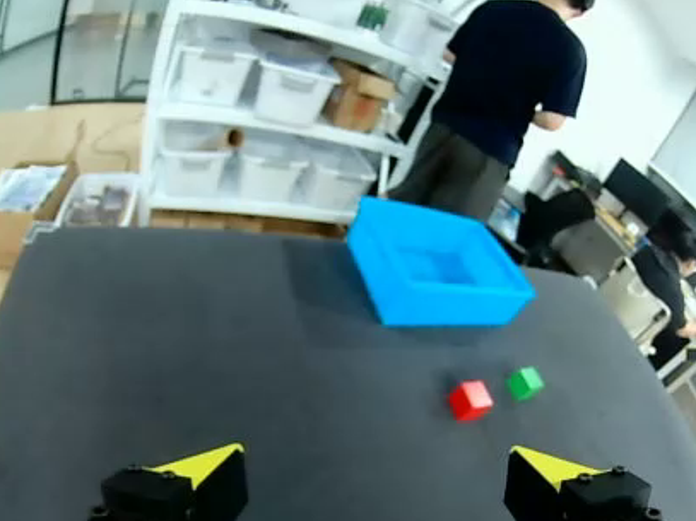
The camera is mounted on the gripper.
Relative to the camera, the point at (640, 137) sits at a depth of 232.8 cm.
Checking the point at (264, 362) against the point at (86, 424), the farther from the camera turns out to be the point at (264, 362).
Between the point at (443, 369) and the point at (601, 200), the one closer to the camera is the point at (443, 369).
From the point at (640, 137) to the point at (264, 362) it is 357.9 cm.
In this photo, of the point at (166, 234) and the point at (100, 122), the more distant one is the point at (100, 122).
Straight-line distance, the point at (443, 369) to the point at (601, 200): 318.3 cm.
